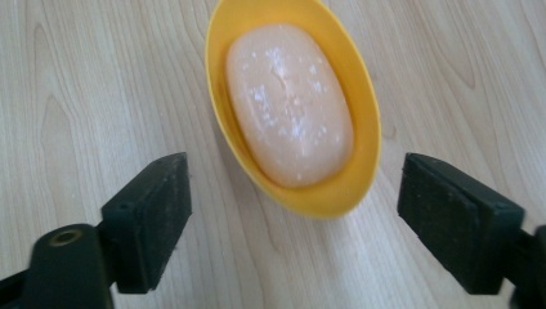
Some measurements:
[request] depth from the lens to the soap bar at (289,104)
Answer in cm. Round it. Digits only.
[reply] 14
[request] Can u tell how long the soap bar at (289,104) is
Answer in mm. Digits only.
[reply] 86
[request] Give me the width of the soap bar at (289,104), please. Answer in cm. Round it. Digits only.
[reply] 5
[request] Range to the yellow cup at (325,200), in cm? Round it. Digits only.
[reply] 14
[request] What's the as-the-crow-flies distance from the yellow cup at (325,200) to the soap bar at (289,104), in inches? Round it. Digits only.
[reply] 2
